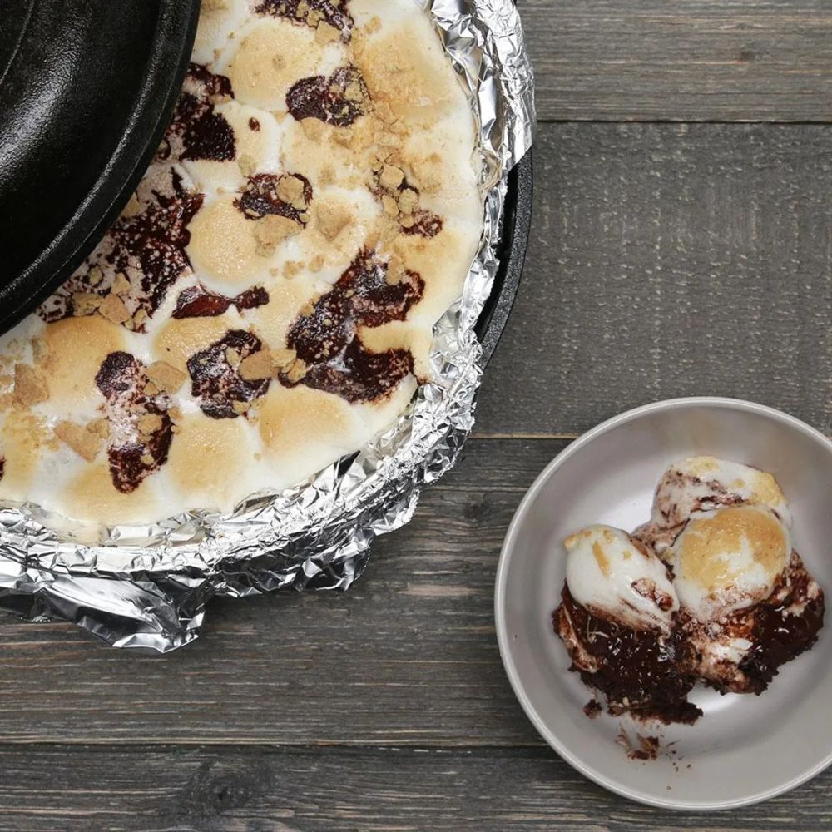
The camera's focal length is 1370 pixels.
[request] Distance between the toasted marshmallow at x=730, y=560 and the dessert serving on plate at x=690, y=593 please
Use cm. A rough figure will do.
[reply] 2
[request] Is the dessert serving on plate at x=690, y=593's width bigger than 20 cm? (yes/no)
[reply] no
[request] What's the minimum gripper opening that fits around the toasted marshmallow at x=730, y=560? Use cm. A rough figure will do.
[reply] 4
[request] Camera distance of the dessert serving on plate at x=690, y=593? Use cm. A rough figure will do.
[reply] 49
